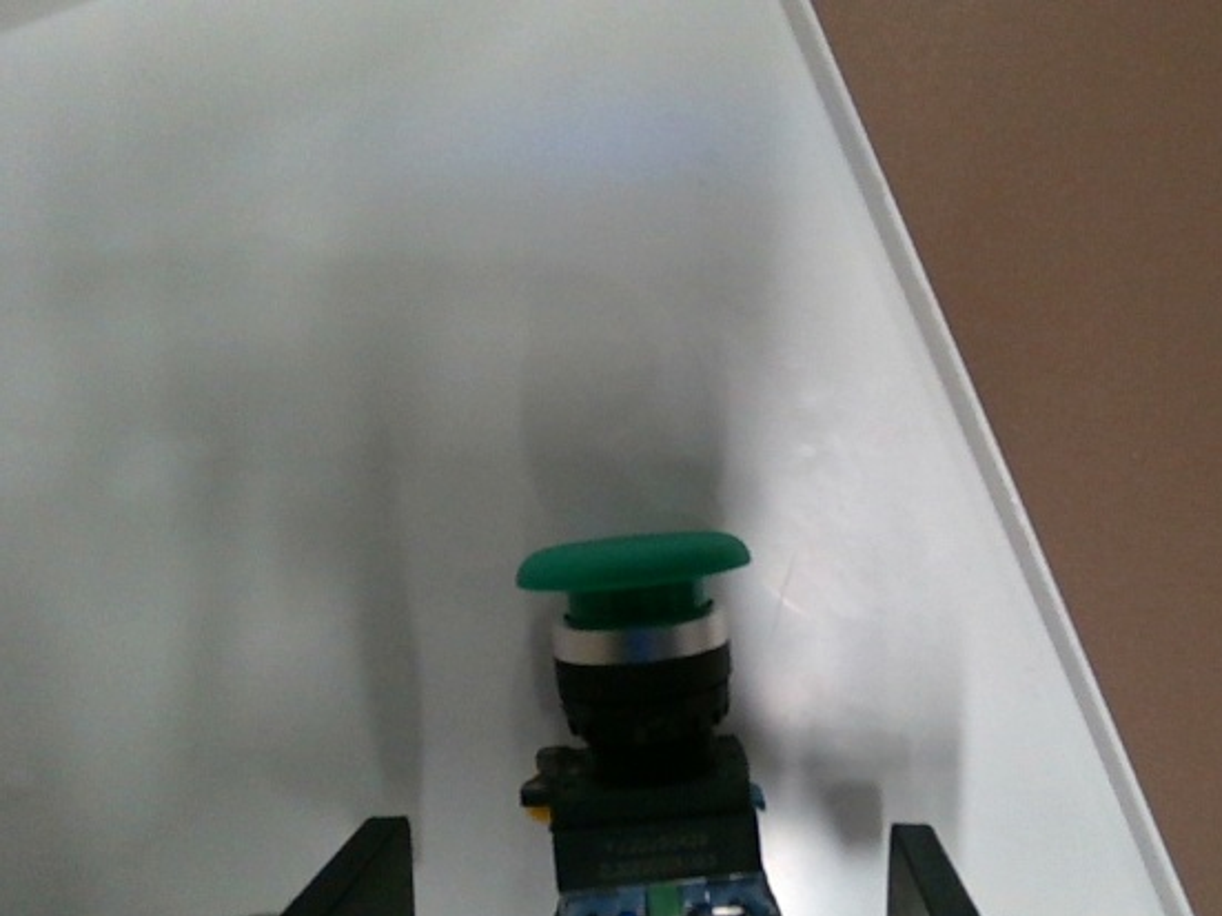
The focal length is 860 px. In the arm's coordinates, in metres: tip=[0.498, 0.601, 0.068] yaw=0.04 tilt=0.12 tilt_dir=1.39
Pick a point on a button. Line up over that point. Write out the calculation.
Button: pixel (646, 755)
Where the gripper would land: (658, 848)
Error right in the image ≈ -0.001 m
Error up in the image ≈ 0.023 m
Image right, in the arm's axes = (cos(yaw), sin(yaw)) = (cos(0.04), sin(0.04)) = (0.999, 0.040)
Image up, in the arm's axes = (-sin(yaw), cos(yaw)) = (-0.040, 0.999)
Move = error right × image right + error up × image up = -0.001 × (0.999, 0.040) + 0.023 × (-0.040, 0.999) = (-0.002, 0.023) m
New position = tip + move = (0.498, 0.601) + (-0.002, 0.023) = (0.496, 0.624) m
Distance to move = √((-0.002)² + 0.023²) = 0.023 m
Lined up before moving (within 0.02 m)? 0.023 ≥ 0.02, so no
